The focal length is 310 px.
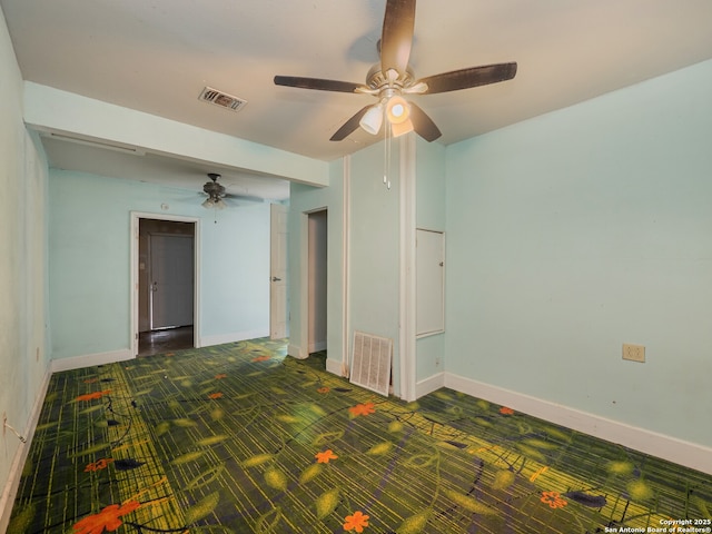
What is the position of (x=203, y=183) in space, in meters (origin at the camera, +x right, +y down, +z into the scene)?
(-2.26, -1.24, 4.53)

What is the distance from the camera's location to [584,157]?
2.43 meters

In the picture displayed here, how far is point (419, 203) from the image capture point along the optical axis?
3.03 m

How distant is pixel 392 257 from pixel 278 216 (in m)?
2.52

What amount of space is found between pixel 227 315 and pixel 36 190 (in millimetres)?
3035

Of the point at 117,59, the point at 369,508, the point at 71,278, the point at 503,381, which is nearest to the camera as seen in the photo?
the point at 369,508

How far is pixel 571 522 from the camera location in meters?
1.56

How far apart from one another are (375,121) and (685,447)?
2.90m

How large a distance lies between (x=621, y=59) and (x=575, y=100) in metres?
0.47

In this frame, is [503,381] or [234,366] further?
[234,366]

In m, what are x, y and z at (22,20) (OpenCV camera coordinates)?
(-1.76, -1.30, 1.62)

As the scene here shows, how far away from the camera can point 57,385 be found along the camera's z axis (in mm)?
3330

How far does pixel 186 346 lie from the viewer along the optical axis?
5070 mm

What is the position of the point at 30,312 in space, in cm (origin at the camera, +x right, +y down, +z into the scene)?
(-268, 37, 252)

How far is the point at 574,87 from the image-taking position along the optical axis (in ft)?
7.27

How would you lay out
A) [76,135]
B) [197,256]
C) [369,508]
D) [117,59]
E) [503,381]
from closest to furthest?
1. [369,508]
2. [117,59]
3. [76,135]
4. [503,381]
5. [197,256]

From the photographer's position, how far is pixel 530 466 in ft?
6.55

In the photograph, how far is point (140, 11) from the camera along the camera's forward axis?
157cm

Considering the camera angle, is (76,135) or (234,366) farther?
(234,366)

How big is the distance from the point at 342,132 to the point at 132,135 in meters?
1.81

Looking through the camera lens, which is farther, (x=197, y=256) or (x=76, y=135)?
(x=197, y=256)

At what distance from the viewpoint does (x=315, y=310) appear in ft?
15.4

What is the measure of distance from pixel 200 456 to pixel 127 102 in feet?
8.95
